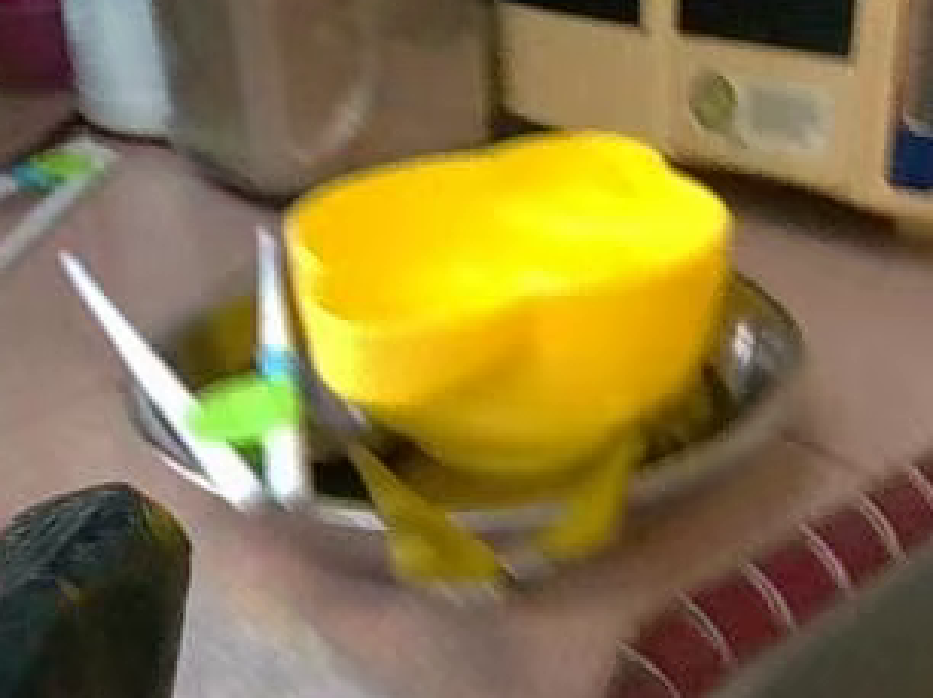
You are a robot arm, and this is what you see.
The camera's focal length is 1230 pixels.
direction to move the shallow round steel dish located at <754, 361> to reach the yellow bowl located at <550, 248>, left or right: left
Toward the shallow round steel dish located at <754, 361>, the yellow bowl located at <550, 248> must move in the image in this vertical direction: down.
